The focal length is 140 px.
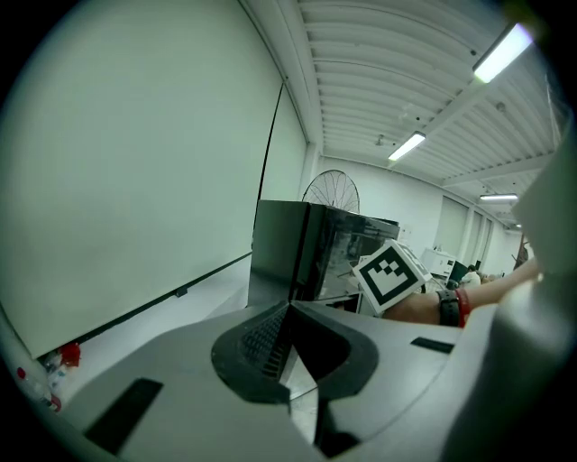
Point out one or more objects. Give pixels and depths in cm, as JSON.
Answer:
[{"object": "fridge", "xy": [283, 253], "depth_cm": 32.4}]

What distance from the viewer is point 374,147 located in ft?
8.624

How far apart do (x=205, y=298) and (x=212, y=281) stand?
0.209 m

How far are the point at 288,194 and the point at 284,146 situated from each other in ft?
2.606

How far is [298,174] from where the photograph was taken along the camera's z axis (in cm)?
267.9

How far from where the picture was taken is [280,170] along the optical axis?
5.708ft

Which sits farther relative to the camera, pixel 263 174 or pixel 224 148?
pixel 263 174

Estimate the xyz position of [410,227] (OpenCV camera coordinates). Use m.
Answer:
(3.527, -0.162, 3.095)

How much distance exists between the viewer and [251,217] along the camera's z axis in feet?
4.286

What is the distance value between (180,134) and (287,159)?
161.8 centimetres

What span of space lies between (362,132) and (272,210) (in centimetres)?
317.3

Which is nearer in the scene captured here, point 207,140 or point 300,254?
point 300,254

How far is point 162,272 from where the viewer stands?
541mm

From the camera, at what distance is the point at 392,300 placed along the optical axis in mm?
118

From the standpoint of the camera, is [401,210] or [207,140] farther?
[401,210]

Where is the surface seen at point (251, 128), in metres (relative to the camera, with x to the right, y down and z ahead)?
(-0.288, -0.868, 0.943)

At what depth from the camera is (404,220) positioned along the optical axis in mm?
3131

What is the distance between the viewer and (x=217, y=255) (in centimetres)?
95.0
